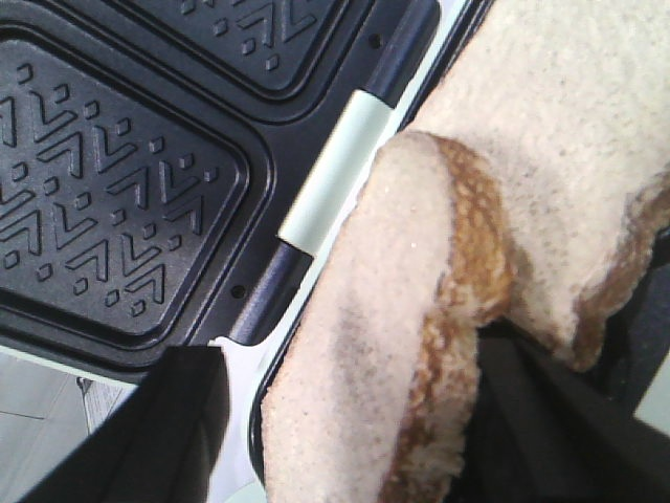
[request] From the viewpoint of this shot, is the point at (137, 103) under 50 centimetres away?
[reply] yep
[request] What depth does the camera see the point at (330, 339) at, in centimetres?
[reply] It's 15.0 centimetres away.
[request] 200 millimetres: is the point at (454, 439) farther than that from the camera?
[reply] nope
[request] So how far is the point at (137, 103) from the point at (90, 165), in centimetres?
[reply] They're about 3.1 centimetres apart.
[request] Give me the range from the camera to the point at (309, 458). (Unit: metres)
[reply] About 0.144 metres.
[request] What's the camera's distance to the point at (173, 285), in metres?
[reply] Approximately 0.228 metres.
